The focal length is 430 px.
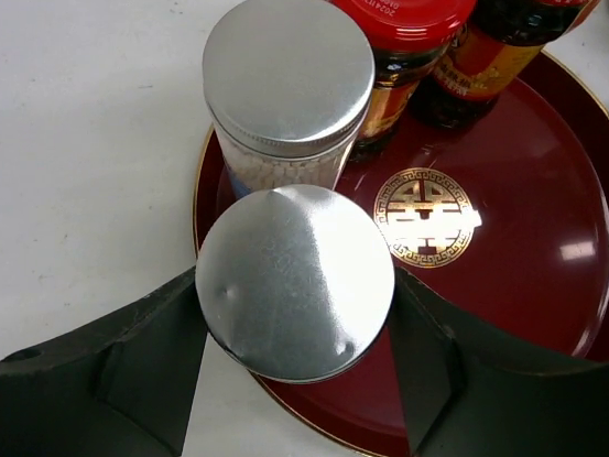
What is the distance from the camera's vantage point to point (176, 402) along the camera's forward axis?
0.371 feet

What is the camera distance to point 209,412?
0.836ft

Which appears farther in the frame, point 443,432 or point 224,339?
point 224,339

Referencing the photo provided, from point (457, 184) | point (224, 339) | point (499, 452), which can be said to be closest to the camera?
point (499, 452)

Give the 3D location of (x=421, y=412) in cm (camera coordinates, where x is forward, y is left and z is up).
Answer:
(10.0, -2.8, -4.3)

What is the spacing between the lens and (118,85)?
0.300m

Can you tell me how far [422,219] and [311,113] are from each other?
0.175 meters

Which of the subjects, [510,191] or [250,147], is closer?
[250,147]

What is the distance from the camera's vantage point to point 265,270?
0.119 metres

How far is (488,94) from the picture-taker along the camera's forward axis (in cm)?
26.2

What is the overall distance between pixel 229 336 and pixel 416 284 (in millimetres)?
54

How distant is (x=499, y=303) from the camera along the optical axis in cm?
28.3

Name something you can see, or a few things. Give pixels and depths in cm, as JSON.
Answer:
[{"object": "tray", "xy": [584, 322], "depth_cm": 28.4}]

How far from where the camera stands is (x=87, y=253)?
0.889 feet

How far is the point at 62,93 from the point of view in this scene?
295mm

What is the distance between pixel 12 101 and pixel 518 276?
36.3 cm

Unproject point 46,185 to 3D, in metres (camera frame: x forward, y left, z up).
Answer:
(0.279, 0.167, 0.028)

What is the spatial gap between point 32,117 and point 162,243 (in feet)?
0.413
